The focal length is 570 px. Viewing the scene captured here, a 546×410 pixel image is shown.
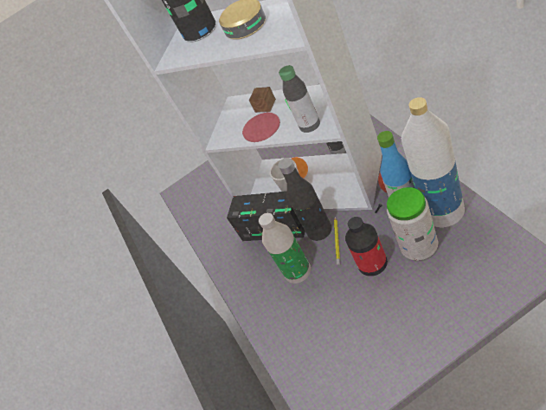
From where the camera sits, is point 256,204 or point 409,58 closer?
point 256,204

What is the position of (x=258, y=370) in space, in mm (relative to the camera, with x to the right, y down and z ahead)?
(-49, 549, 1896)

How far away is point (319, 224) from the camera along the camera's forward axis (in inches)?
49.46

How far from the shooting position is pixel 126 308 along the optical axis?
2.288 m

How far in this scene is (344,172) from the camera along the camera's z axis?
1386 mm

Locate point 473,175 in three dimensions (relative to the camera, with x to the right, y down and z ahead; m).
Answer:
(0.732, -0.107, 2.075)

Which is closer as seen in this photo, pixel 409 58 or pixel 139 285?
pixel 139 285

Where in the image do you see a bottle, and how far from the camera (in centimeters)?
[305,202], 119.8 centimeters

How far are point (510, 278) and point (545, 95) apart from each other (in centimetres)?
138.5

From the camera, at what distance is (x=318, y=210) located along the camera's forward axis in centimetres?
123.5

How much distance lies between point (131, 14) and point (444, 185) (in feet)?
2.206

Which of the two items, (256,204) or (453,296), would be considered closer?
(453,296)

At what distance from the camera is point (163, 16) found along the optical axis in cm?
114.6

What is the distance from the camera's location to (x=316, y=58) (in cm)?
99.9

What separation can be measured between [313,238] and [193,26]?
1.721ft

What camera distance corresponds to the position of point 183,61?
1094mm

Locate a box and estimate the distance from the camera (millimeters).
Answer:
[260, 205], 1299 millimeters

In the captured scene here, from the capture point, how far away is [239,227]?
4.375 ft

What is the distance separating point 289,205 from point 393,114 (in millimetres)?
1315
